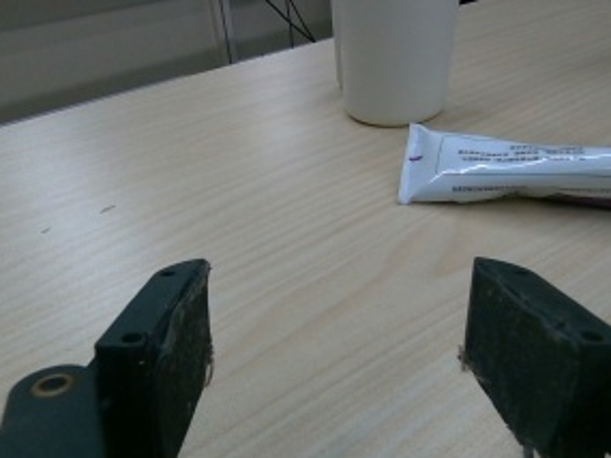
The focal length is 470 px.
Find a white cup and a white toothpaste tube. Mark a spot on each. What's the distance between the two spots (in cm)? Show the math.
White cup: pixel (391, 33), depth: about 26.8 cm
White toothpaste tube: pixel (464, 168), depth: about 21.8 cm
Gap across the image: about 9.1 cm
Depth gap = 26.8 - 21.8 = 5.0 cm
Distance = sqrt(gap across the image^2 + depth gap^2) = sqrt(9.1^2 + 5.0^2) = 10.4 cm
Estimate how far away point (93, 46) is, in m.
1.360
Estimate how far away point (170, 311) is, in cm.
7.9
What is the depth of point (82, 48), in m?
1.346
